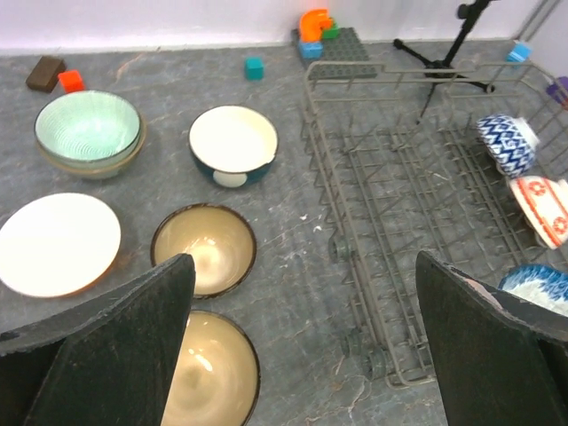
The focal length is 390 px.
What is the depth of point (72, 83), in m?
0.539
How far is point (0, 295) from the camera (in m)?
0.410
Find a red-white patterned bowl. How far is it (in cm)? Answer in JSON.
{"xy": [547, 197], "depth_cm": 50.2}
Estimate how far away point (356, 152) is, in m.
0.596
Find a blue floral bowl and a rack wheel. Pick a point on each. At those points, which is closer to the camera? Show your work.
Blue floral bowl: pixel (508, 135), depth ≈ 54.7 cm
Rack wheel: pixel (374, 363), depth ≈ 35.5 cm
Depths: 35.5 < 54.7
Closer to the camera: rack wheel
